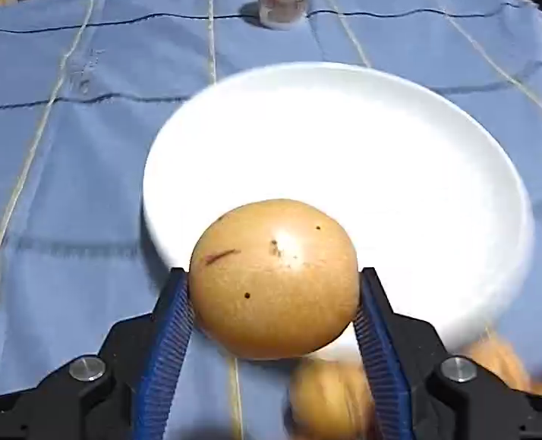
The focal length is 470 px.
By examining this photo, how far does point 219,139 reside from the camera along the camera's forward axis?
0.336 metres

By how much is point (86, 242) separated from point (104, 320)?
0.062 meters

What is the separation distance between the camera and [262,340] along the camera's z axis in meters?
0.107

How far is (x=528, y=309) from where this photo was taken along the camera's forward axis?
27.2cm

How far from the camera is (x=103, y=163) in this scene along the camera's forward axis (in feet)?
1.119

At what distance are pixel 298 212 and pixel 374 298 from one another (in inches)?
1.10

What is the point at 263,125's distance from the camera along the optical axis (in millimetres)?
357

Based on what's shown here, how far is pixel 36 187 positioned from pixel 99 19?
10.96 inches

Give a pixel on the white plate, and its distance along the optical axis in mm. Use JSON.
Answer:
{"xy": [354, 137], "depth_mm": 361}

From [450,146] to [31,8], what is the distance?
0.541m

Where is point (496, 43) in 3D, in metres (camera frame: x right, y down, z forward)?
(0.278, -0.210, 0.496)

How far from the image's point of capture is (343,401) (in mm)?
204

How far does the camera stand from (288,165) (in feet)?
1.113

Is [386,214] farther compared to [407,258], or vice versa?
[386,214]

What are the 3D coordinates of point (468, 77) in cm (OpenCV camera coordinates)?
(21.0, -14.6, 44.6)

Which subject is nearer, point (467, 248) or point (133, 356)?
point (133, 356)

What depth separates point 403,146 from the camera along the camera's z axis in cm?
35.8

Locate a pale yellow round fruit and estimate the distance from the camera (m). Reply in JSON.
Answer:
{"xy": [273, 277], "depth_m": 0.105}

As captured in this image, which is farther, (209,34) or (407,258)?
(209,34)
